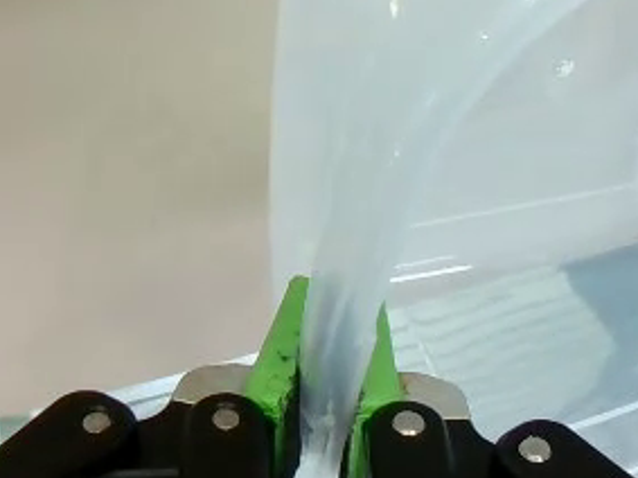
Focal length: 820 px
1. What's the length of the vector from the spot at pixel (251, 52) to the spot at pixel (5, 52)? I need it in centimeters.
about 10.0 centimeters
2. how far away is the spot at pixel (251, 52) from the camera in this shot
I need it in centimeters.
about 33.0 centimeters
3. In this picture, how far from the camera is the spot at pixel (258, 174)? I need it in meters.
about 0.374 meters
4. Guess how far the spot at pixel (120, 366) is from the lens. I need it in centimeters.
about 42.6 centimeters
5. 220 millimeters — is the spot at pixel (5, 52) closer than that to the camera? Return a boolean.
false
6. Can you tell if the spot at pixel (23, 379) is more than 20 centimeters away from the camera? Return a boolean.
true
